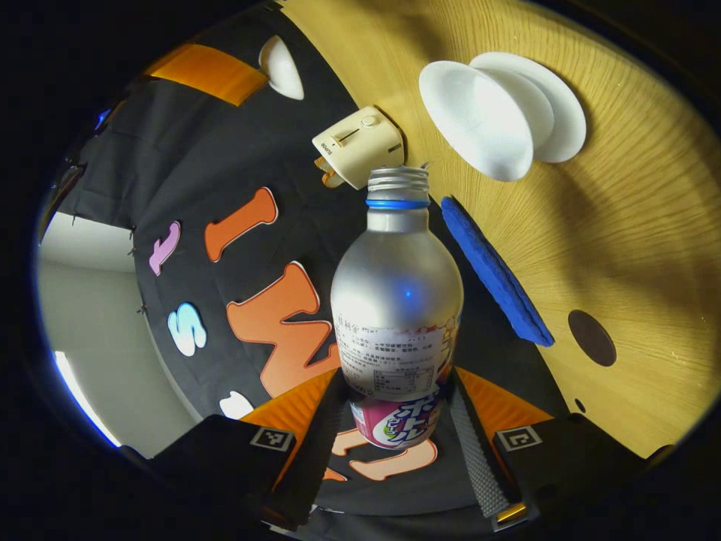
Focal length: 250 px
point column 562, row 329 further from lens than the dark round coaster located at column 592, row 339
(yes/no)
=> yes
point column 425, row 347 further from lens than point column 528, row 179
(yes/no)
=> no
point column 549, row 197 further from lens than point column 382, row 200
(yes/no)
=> yes
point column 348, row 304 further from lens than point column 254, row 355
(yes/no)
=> no
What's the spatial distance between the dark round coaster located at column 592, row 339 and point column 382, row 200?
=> 24.4 cm
